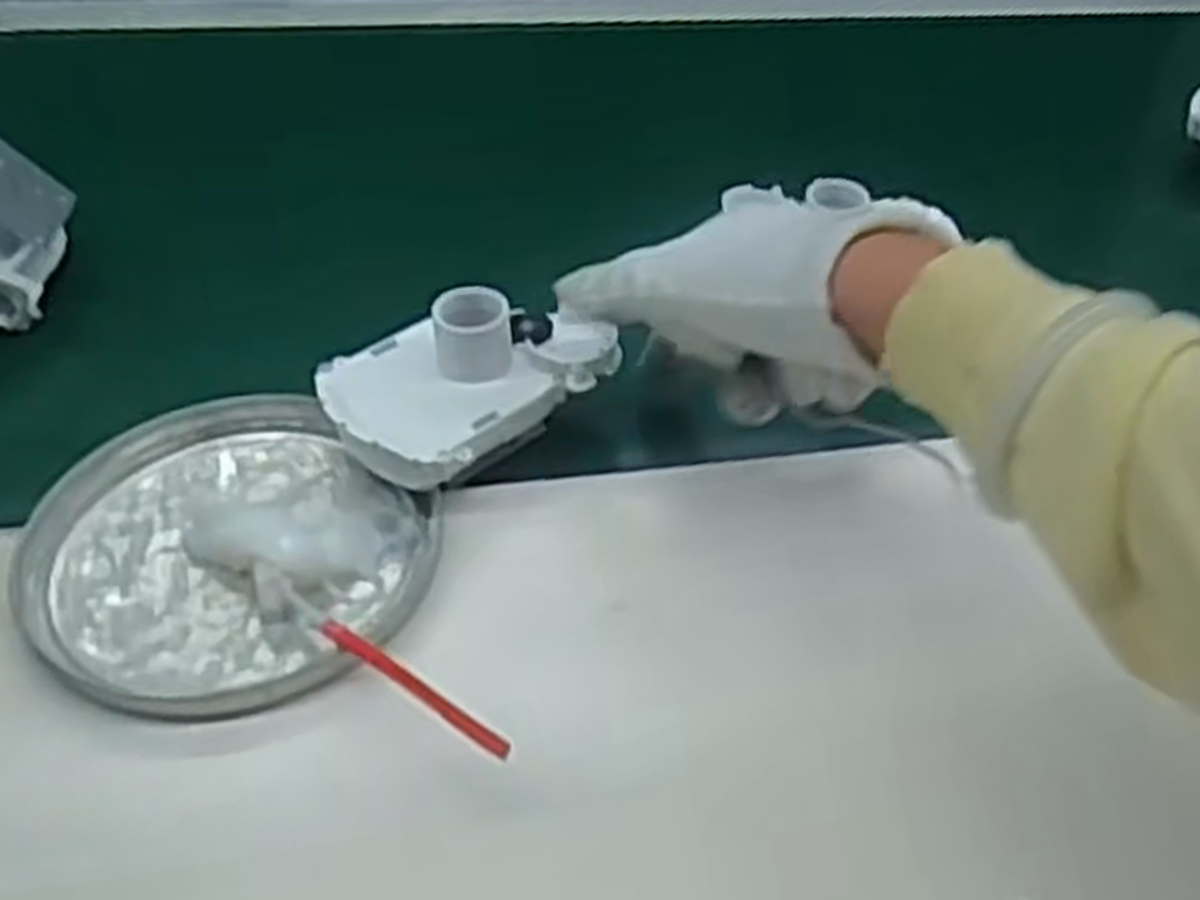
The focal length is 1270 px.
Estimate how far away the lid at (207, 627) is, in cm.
42.9
